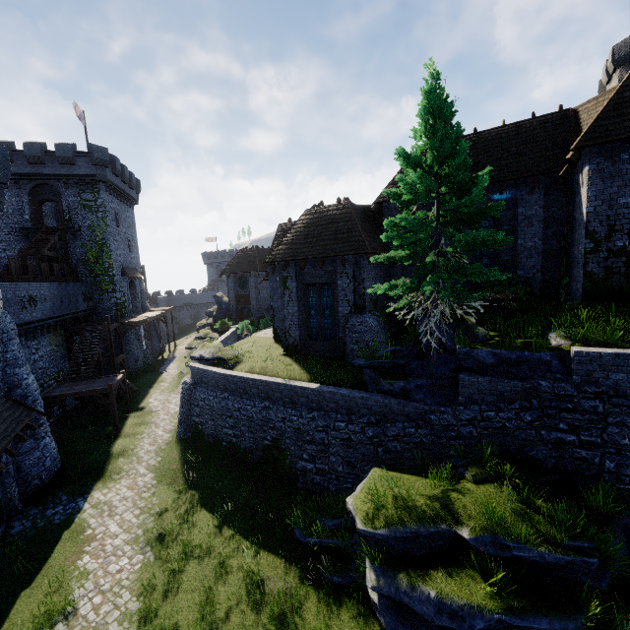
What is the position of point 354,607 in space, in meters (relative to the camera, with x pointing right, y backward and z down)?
(1.17, -9.23, 8.59)

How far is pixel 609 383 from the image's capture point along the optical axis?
28.4 ft

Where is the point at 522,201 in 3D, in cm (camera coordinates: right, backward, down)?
(996, -1514, -546)

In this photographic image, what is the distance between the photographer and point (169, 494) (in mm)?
14727

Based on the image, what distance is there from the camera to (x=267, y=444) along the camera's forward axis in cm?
1490

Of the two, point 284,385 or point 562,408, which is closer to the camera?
point 562,408

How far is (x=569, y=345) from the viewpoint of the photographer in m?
10.1

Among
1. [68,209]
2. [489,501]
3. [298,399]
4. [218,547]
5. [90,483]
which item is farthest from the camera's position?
[68,209]

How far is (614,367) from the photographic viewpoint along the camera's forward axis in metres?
8.56

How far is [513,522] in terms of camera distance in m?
7.01

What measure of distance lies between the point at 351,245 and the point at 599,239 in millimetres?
10092

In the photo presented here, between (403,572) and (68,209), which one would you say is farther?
(68,209)

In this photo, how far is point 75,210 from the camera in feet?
102

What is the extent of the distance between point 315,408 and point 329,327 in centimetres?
574

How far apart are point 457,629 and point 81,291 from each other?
34798 millimetres

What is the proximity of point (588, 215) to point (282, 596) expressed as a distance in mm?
17013

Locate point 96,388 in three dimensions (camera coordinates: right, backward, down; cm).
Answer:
(-1388, -2005, 467)

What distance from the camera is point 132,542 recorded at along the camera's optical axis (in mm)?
12180

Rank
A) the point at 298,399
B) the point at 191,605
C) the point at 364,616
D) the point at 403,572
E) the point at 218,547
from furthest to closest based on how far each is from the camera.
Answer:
the point at 298,399, the point at 218,547, the point at 191,605, the point at 364,616, the point at 403,572

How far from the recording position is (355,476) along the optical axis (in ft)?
41.0

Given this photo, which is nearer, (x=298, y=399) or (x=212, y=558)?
(x=212, y=558)

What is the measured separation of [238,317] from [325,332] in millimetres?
26625

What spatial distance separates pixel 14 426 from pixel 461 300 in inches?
756
